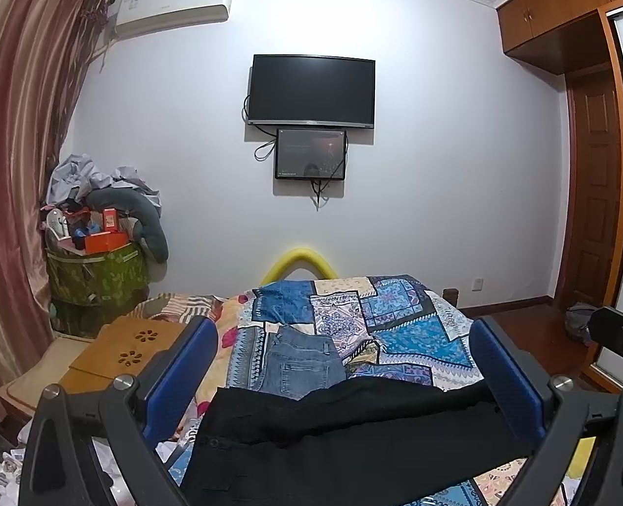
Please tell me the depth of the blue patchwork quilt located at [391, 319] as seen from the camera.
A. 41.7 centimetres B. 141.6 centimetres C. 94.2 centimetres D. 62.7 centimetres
C.
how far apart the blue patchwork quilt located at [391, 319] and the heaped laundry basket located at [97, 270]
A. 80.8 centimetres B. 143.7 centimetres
B.
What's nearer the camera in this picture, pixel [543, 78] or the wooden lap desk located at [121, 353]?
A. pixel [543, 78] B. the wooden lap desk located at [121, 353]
B.
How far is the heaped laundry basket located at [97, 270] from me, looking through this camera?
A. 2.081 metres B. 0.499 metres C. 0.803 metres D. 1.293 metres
D.
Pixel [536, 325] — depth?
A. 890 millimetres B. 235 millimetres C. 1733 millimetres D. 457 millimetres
C.
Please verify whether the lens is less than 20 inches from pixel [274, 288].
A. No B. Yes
A.
